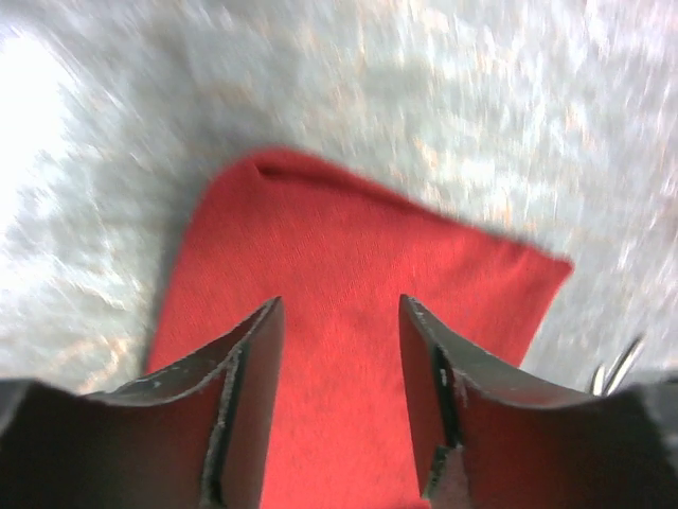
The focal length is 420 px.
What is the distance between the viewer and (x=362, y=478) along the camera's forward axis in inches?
11.62

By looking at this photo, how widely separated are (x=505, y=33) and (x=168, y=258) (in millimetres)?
205

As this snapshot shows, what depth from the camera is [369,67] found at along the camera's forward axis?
0.191 metres

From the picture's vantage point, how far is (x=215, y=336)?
0.659 ft

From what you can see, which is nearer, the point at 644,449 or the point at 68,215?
the point at 644,449

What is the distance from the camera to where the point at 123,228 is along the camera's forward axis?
0.168 meters

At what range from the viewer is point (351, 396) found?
10.28 inches

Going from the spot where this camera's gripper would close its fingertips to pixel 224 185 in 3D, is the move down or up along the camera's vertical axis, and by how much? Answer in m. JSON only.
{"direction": "up", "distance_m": 0.049}

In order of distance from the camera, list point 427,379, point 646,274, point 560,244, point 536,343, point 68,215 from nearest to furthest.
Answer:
point 427,379 < point 68,215 < point 560,244 < point 536,343 < point 646,274

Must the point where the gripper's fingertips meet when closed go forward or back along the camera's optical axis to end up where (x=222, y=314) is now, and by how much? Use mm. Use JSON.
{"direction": "forward", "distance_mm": 50}

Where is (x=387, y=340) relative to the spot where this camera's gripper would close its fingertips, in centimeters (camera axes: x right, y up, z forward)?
(2.8, -3.3, 10.6)

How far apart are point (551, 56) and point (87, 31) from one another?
232 mm

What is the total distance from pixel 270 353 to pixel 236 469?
0.126 ft

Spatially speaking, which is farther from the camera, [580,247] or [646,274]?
[646,274]

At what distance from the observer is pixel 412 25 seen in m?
0.193

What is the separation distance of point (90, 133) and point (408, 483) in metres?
0.315

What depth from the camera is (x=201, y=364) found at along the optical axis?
0.285ft

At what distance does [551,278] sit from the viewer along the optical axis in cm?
30.4

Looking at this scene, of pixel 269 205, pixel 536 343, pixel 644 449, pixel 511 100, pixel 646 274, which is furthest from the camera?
pixel 646 274

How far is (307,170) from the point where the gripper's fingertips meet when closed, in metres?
0.075

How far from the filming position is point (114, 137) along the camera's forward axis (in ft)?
0.510

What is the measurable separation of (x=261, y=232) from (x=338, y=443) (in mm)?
159

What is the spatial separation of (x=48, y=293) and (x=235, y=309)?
76mm

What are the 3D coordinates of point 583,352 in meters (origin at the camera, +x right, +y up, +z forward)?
(0.224, -0.090, 0.387)

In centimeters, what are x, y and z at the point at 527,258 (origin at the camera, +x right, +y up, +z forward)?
(12.7, -0.1, 28.9)

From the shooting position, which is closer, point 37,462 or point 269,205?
point 37,462

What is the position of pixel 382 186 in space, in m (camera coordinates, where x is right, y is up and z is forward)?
(0.020, 0.037, 0.217)
